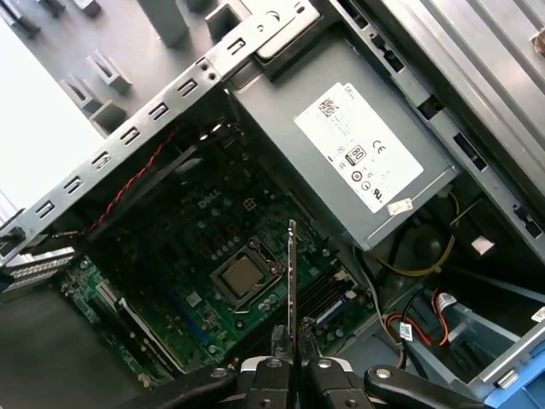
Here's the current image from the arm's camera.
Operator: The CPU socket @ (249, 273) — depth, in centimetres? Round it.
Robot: 35 cm
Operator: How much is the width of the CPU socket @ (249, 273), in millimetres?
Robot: 65 mm
